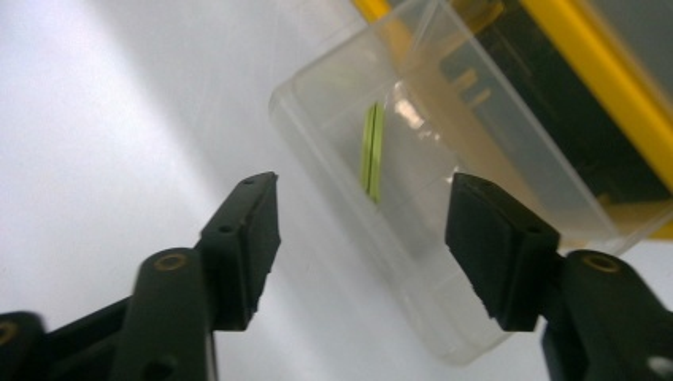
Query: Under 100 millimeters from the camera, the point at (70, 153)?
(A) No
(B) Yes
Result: A
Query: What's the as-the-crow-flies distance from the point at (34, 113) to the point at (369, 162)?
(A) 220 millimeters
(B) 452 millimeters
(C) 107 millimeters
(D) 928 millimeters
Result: A
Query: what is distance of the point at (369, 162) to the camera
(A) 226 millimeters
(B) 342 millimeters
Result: A
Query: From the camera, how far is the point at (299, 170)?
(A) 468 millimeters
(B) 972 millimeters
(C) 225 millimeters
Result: C
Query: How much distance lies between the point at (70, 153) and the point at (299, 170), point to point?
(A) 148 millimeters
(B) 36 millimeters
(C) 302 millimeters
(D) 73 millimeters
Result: A
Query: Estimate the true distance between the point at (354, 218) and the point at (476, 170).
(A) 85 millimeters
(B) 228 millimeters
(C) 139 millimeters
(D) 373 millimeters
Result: A
